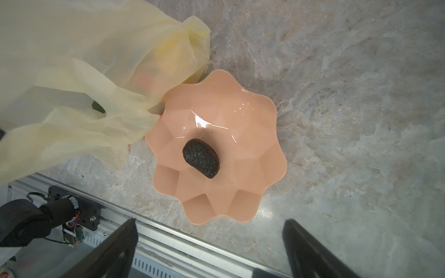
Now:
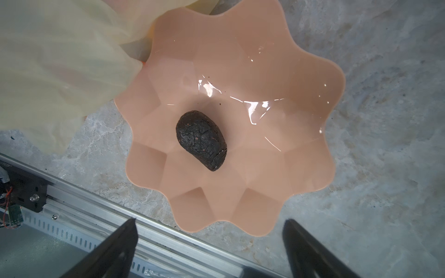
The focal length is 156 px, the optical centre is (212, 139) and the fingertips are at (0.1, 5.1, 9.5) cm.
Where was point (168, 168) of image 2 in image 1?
[180, 181]
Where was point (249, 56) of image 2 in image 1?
[223, 100]
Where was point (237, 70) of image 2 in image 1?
[219, 109]
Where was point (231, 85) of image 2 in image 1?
[217, 119]
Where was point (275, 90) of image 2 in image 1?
[243, 117]
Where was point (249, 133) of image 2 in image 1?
[235, 149]
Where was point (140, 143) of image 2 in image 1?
[161, 164]
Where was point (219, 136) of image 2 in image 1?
[210, 152]
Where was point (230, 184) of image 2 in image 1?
[225, 188]
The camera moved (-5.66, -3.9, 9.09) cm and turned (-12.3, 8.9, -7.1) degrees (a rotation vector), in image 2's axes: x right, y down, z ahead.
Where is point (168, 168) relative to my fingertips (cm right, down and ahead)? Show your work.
Same point in image 1: (180, 181)
Lens distortion: small, but non-square pixels can throw off triangulation
Estimated depth ~ 22.1 cm
Right of the camera ~ -6.3 cm
Down from the camera ~ 3.9 cm
Offset = (right, down, depth) - fingertips = (-6.3, 3.9, 22.1) - (0.1, 5.1, 9.5) = (-6.4, -1.2, 12.6) cm
Between the fingers? no
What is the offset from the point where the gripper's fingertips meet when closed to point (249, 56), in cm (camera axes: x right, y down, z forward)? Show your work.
Same point in image 1: (223, 100)
Lens distortion: small
With the camera's turn undone = (223, 100) rotated by (12.3, -8.9, 7.1) degrees = (206, 62)
Parallax in x = 206 - 249 = -43 px
Pixels from centre = 206 - 212 = -6 px
Depth = (focal length * move right - pixels from centre * move ahead) / parallax = (156 * (-5.66) - (-6) * 9.09) / (-43) = (-882.96 - (-54.54)) / (-43) = -828.42 / (-43) = 19.3 cm
Right of the camera ~ 4.6 cm
Down from the camera ~ -9.6 cm
Offset = (right, down, depth) - fingertips = (4.6, -9.6, 19.3) - (0.1, 5.1, 9.5) = (4.5, -14.7, 9.8) cm
Between the fingers? no
